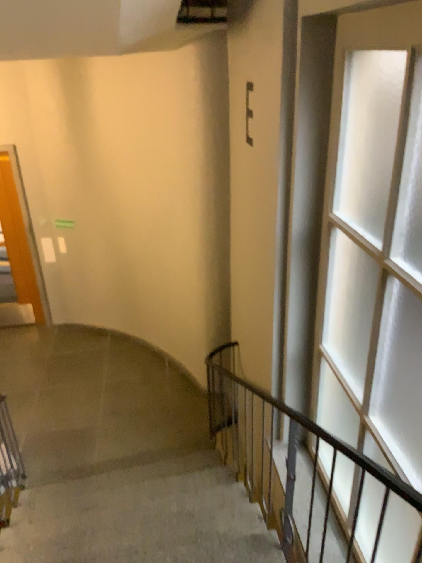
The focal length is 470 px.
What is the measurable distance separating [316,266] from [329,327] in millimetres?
369

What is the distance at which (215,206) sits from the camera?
4273 millimetres

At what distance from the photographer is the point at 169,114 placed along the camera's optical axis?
4277 mm

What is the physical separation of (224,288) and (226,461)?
5.21ft

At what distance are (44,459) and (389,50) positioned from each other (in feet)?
13.6

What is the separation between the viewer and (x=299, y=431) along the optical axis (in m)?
2.17

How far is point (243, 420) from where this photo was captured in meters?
2.93

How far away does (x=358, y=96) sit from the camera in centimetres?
240

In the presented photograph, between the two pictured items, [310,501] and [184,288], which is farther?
[184,288]

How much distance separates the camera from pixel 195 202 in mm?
4309

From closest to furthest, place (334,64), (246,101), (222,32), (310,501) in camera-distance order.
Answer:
(334,64) < (310,501) < (246,101) < (222,32)

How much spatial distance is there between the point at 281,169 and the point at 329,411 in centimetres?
152

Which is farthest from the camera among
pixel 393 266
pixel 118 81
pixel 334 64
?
pixel 118 81

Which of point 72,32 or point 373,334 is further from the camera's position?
point 72,32

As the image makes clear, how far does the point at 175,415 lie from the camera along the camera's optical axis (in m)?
4.88

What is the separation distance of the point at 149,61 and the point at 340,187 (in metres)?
2.52

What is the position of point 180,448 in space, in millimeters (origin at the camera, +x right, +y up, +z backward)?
(-264, -1532, -4184)

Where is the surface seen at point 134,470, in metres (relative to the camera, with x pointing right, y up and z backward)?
(-0.61, -1.58, -3.82)

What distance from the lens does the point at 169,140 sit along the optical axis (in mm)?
4402

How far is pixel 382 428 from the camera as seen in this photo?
221 cm

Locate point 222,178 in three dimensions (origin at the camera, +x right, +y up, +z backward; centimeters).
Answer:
(10, 85, -414)

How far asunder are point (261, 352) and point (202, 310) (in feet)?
4.03

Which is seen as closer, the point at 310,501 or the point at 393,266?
the point at 393,266
